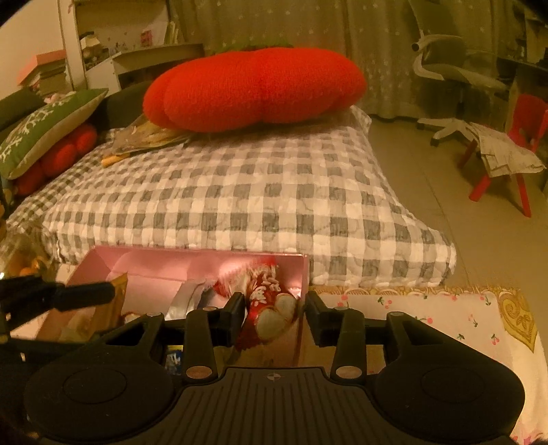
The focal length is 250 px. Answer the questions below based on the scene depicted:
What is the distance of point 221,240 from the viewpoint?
0.771 ft

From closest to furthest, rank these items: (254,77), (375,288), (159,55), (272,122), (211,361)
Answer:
(211,361), (375,288), (254,77), (272,122), (159,55)

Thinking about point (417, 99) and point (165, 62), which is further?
point (417, 99)

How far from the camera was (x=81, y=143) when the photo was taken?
518 mm

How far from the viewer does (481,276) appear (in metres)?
0.550

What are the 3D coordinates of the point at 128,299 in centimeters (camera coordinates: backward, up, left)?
(-23.9, -6.9, 15.9)

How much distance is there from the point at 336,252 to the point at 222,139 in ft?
0.837

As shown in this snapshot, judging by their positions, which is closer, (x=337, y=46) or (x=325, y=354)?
(x=325, y=354)

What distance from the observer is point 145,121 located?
39.9 cm

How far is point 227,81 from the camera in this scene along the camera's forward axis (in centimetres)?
25.8

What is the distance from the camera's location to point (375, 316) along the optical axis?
0.198m

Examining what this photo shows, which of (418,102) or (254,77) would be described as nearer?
(254,77)

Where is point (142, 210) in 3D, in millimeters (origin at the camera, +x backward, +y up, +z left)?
(-261, 29, 150)

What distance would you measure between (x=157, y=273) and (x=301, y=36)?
5.648 ft

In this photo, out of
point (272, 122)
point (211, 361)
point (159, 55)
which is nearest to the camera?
point (211, 361)

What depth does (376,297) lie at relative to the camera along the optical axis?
212 millimetres

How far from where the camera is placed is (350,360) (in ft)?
0.202

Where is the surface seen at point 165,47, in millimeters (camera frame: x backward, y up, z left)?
(-1111, 1130, 656)

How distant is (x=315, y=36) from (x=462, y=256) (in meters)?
1.527

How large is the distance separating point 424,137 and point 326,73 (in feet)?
4.596

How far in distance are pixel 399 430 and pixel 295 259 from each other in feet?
0.568

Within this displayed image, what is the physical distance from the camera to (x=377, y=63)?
1.293 metres

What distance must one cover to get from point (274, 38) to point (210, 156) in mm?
1599
